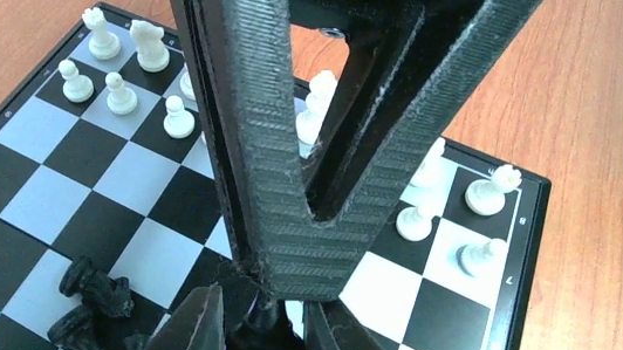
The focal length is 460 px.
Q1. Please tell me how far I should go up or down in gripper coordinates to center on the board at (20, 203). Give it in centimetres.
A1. In the end effector's frame, the vertical correction needed to align with the board at (20, 203) is 4.3 cm down.

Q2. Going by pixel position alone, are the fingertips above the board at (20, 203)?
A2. No.

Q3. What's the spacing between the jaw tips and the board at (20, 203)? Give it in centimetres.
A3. The board at (20, 203) is located 17.0 cm from the end effector's fingertips.

